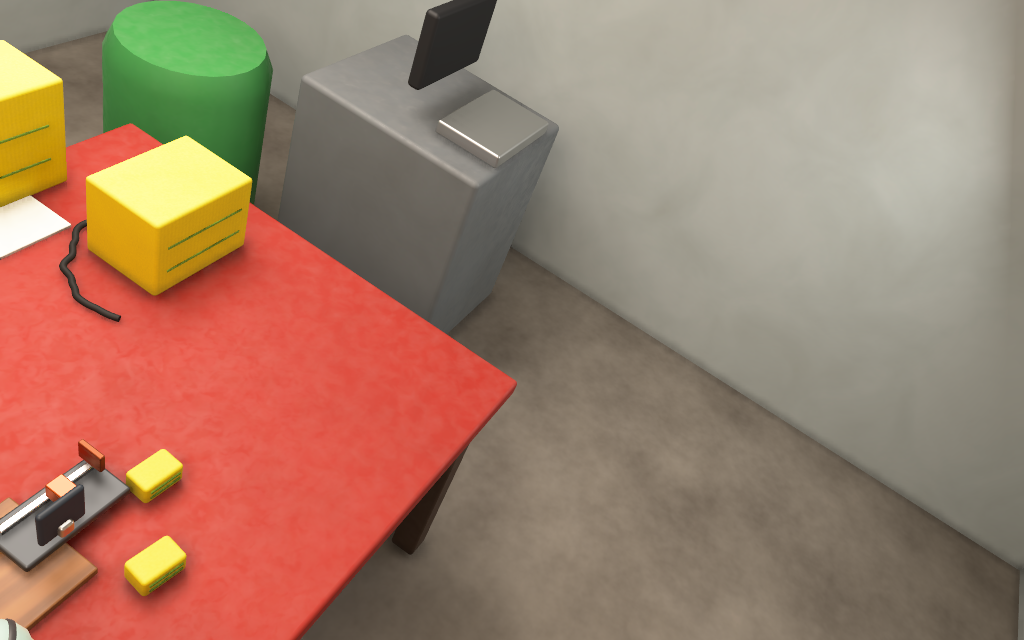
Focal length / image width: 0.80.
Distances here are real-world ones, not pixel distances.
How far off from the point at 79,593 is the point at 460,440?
0.828 m

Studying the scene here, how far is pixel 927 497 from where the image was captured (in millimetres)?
3398

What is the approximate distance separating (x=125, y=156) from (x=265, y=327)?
2.322 feet

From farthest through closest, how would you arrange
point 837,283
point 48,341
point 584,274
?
1. point 584,274
2. point 837,283
3. point 48,341

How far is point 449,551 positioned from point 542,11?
6.604 ft

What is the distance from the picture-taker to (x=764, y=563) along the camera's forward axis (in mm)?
2959

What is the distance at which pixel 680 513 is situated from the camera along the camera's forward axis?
2.998 metres

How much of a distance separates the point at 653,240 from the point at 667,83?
0.652 metres

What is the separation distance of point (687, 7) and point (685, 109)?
36.2 centimetres

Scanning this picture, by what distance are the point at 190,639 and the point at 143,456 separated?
0.396m

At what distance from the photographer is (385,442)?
1867 millimetres

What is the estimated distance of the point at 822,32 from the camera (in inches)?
107.81

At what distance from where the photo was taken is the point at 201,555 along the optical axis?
1551 mm

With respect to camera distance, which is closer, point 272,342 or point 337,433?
point 337,433

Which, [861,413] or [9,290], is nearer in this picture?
[9,290]

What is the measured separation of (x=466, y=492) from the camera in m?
2.765

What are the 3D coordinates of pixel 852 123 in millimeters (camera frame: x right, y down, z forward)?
(1162, -671, 2832)

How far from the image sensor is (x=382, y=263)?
288.8cm

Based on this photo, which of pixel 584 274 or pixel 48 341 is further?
pixel 584 274

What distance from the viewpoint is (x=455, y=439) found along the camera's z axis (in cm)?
193.7

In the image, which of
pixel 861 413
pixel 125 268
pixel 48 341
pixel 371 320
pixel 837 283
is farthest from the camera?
pixel 861 413

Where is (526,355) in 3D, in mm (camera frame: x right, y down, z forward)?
(58, 142, 3324)

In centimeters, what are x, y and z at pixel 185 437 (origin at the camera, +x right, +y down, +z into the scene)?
(-67.5, 24.3, 171.4)
